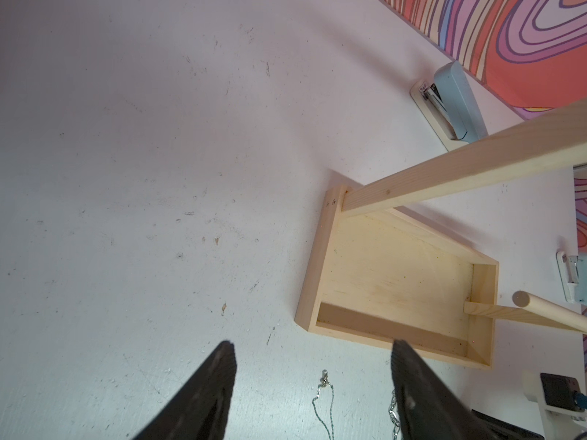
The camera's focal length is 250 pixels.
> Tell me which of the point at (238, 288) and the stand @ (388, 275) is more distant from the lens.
the stand @ (388, 275)
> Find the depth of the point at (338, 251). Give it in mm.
about 302 millimeters
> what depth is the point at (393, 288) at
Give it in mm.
about 327 millimeters
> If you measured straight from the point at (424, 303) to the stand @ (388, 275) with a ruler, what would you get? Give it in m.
about 0.077 meters
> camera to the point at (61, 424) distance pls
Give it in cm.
about 20.0 centimeters
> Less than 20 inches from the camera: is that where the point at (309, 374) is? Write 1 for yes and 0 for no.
1
